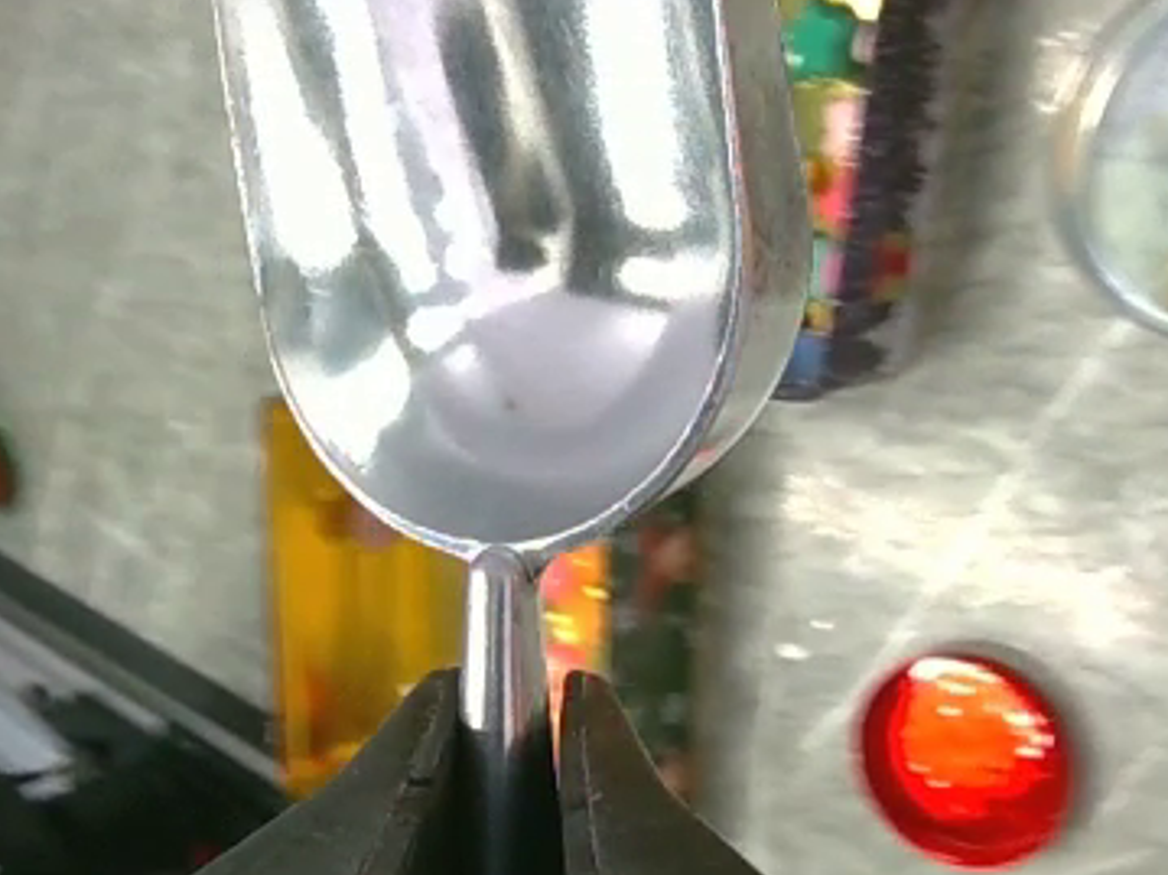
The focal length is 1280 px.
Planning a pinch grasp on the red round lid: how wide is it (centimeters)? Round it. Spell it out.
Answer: Six centimetres
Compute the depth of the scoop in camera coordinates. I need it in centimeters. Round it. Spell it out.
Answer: Thirteen centimetres
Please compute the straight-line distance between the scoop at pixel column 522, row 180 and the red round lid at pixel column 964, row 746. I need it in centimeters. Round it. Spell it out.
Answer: Thirty centimetres
